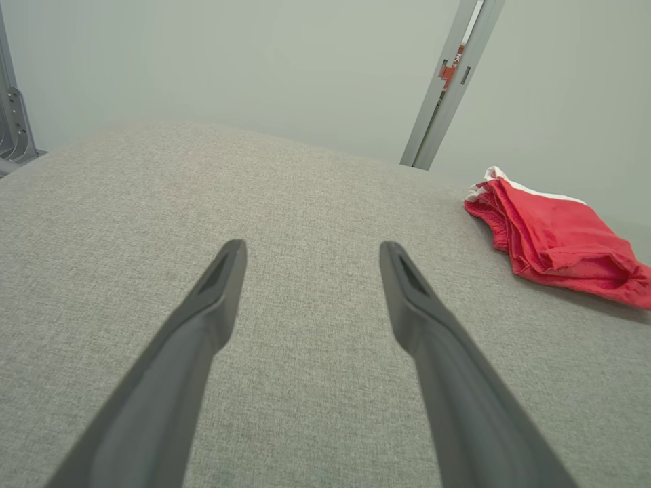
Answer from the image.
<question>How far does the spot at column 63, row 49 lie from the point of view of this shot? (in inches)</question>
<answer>Approximately 26.7 inches.</answer>
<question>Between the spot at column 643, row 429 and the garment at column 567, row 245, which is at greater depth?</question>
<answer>The garment at column 567, row 245 is the farther one.</answer>
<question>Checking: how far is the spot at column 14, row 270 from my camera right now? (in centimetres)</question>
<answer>About 20.1 centimetres from the camera.</answer>
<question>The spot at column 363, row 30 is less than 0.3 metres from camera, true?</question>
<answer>no</answer>
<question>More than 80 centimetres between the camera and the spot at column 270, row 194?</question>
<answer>no</answer>
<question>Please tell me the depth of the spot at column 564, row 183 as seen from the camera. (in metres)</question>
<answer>It's roughly 0.840 metres from the lens.</answer>
